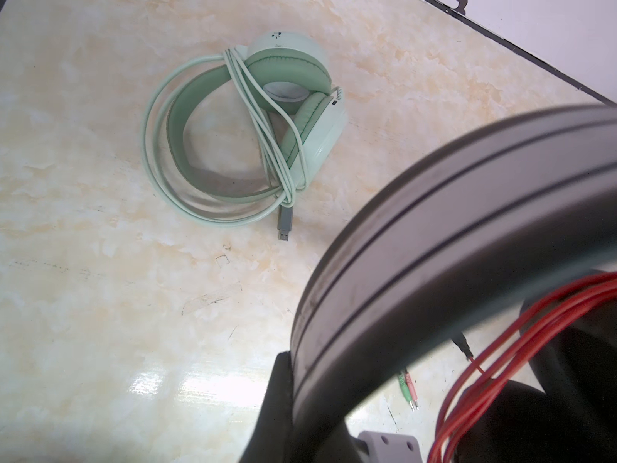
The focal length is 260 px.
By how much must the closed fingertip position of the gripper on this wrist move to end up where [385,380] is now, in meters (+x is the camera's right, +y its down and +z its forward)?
(0.020, -0.019, -0.042)

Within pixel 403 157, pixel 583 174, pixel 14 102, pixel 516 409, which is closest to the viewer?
pixel 583 174

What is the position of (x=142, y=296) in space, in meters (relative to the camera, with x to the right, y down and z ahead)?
(-0.180, 0.066, 0.275)

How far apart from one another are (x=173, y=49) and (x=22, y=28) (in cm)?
15.0

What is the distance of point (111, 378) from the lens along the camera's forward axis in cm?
26.1

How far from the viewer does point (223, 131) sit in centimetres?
31.5

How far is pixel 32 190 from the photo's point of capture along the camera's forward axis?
0.250 meters

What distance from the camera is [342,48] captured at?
38.0 centimetres

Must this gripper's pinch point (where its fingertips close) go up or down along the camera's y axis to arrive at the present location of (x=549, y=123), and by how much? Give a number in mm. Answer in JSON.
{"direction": "up", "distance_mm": 68}

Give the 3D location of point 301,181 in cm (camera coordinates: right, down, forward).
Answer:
(-0.8, -5.1, 27.3)

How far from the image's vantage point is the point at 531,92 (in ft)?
1.648

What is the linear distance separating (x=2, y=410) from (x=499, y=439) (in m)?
0.395

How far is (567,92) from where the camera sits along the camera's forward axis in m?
0.536

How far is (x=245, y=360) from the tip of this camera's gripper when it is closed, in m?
0.237

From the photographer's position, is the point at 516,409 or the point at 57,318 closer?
the point at 516,409

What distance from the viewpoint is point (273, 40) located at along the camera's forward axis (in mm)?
244

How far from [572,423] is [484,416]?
3.7 cm

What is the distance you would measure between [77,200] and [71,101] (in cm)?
10.4

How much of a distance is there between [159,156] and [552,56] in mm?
767

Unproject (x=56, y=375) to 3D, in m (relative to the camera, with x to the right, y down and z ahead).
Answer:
(-0.246, 0.131, 0.247)

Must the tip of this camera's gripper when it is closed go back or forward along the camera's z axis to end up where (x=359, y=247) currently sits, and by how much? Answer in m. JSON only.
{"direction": "back", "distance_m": 0.032}

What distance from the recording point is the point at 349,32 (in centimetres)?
38.6

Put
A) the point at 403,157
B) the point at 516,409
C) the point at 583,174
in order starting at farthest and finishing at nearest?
the point at 403,157 → the point at 516,409 → the point at 583,174

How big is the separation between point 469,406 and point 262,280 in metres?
0.228

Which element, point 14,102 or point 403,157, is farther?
point 403,157

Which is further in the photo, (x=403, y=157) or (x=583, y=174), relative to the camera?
(x=403, y=157)

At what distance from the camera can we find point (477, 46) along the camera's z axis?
468mm
